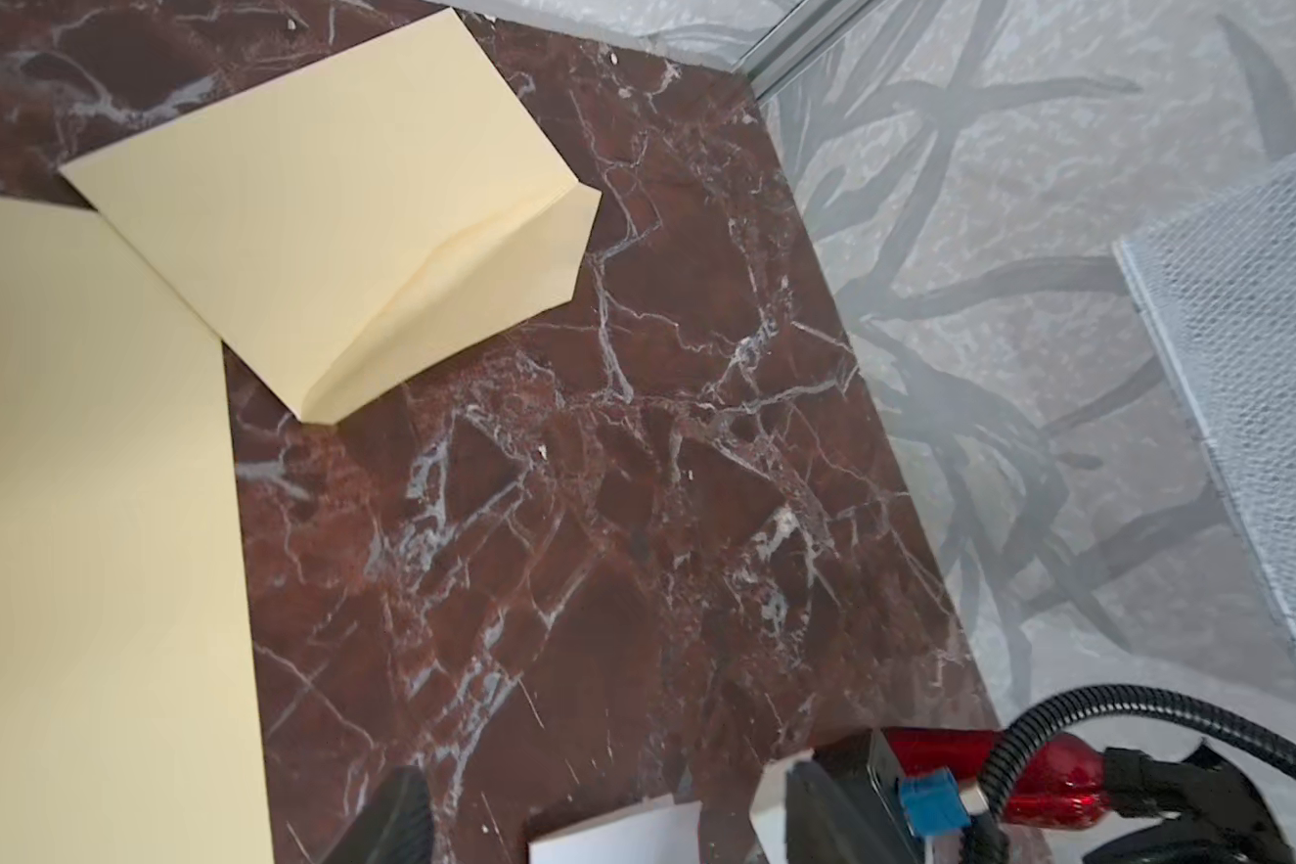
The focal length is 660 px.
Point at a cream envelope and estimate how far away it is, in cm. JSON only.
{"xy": [363, 214], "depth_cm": 29.7}
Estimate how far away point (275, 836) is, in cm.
21.3
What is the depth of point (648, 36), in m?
0.51
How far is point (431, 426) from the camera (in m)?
0.29
